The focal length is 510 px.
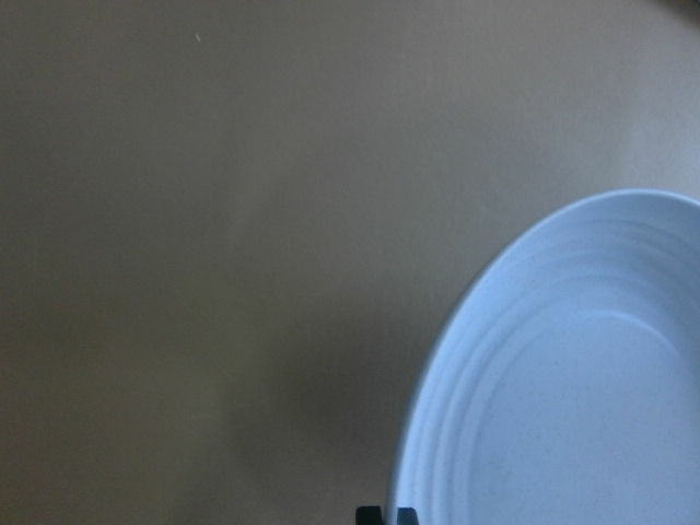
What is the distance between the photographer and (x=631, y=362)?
0.689 feet

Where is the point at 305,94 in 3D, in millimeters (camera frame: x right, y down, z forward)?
(-20, -78, 231)

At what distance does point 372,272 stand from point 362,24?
11.8cm

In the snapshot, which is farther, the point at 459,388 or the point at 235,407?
the point at 235,407

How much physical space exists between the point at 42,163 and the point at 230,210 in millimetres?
73

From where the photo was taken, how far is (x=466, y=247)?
0.256m

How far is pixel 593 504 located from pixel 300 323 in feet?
0.456

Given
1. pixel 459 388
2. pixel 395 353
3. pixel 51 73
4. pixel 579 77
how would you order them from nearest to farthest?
pixel 459 388
pixel 51 73
pixel 395 353
pixel 579 77

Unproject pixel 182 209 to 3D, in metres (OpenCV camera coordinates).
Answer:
(-0.070, -0.023, 0.212)

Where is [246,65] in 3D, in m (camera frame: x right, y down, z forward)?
(-0.045, -0.088, 0.223)

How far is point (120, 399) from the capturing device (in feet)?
0.663

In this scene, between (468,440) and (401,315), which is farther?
(401,315)

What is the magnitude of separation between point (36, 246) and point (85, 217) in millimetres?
21

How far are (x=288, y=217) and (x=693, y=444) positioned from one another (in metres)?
0.203

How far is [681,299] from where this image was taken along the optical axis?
212 mm

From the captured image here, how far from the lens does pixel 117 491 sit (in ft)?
0.658

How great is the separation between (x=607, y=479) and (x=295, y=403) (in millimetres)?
131

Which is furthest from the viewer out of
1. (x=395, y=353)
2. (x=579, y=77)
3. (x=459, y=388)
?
(x=579, y=77)

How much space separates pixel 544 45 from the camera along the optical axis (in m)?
0.275

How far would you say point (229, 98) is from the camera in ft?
0.721

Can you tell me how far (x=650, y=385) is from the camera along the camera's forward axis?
21.3cm

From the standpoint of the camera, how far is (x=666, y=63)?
0.305 metres
